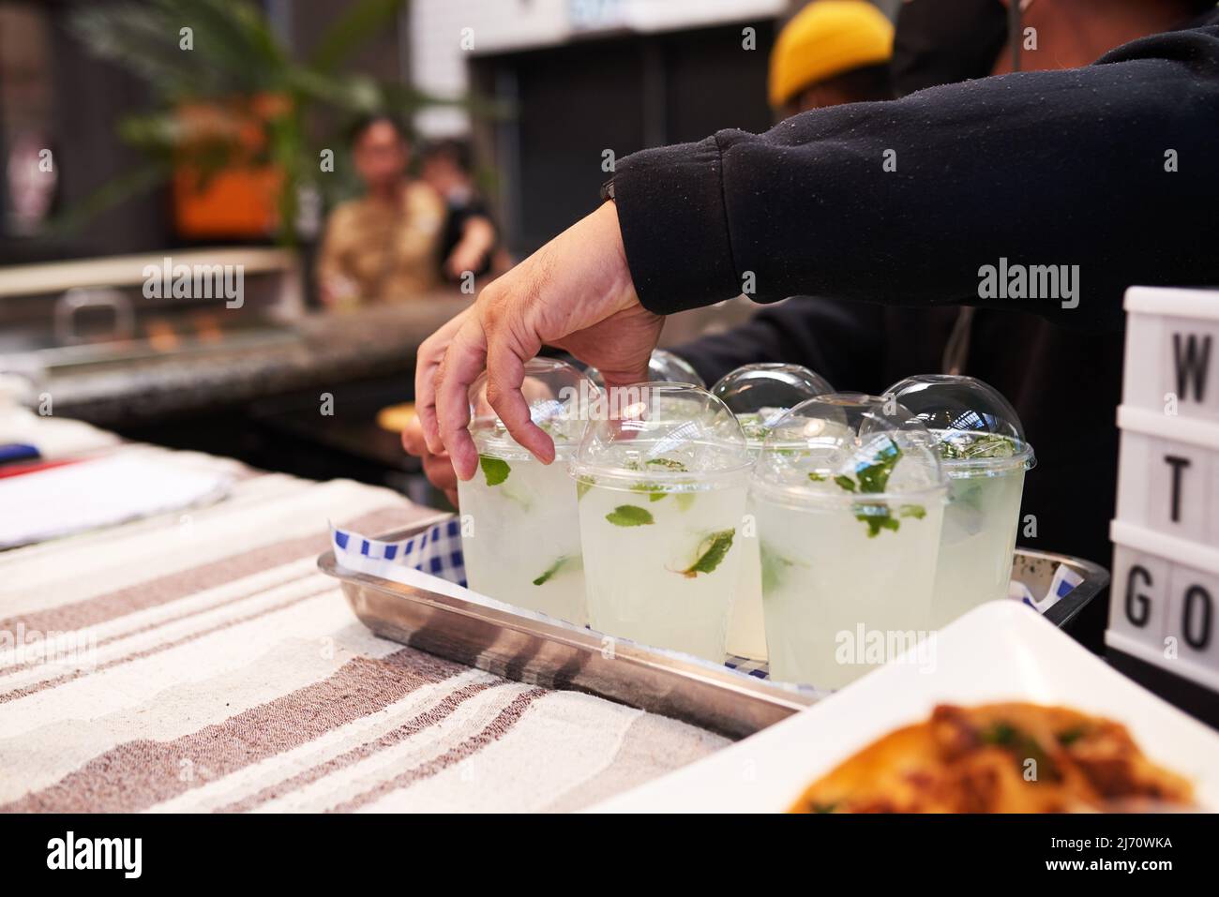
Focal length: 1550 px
- the domed plastic lid at pixel <852, 458> or the stainless steel tray larger: The stainless steel tray
- nearer of the clear plastic cup at pixel <757, 421> and the baked pastry food: The baked pastry food
- the stainless steel tray distance from viewpoint: 78.7 centimeters
- Distance (the domed plastic lid at pixel <852, 458>, the baked pastry food at pixel <1000, 766>): 16.9 centimeters
- the blue checkered cloth at pixel <454, 565> or the lemonade drink at pixel <846, 538> in front: The lemonade drink
- max-extent winner the lemonade drink at pixel <846, 538> vs the clear plastic cup at pixel <757, 421>: The clear plastic cup
- the lemonade drink at pixel <846, 538> width estimate: 8.7 centimeters
- range to the domed plastic lid at pixel <852, 458>: 75.1 centimeters
